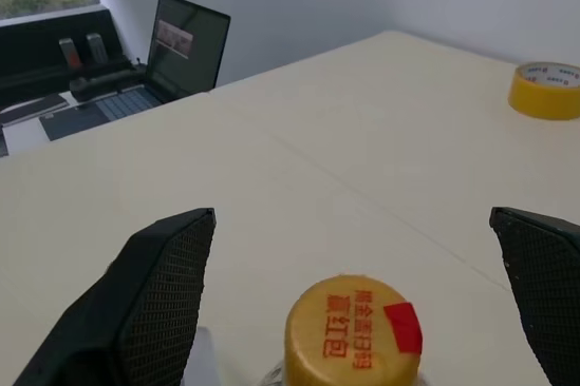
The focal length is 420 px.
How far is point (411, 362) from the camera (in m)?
0.09
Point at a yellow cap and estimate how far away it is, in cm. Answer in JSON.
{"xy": [354, 336], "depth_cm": 9.0}
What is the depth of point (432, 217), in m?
0.35
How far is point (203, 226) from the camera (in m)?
0.10
